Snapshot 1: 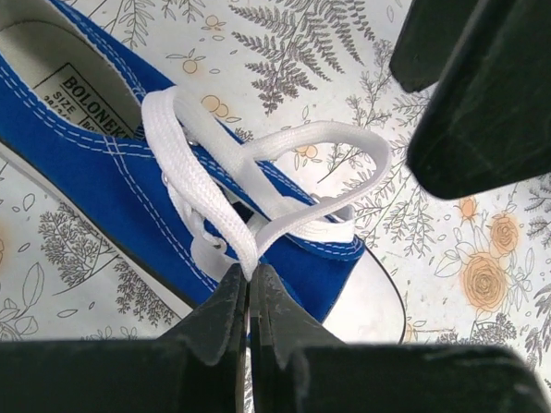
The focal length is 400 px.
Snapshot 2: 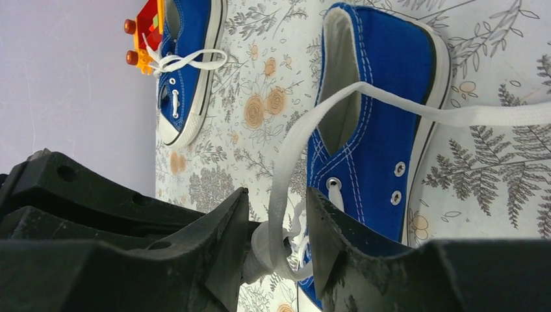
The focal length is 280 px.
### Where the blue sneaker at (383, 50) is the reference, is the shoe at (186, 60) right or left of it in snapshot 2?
left

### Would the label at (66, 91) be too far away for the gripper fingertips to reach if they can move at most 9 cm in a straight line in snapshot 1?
yep

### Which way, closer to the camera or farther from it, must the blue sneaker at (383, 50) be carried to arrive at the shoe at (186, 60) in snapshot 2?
farther

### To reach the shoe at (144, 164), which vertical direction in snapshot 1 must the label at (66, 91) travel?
down

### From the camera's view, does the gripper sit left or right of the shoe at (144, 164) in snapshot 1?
right

